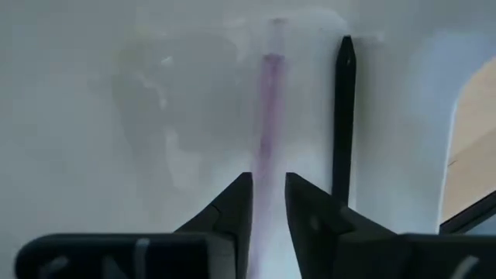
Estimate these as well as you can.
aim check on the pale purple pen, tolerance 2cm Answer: no
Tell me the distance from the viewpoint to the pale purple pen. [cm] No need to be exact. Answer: about 13cm
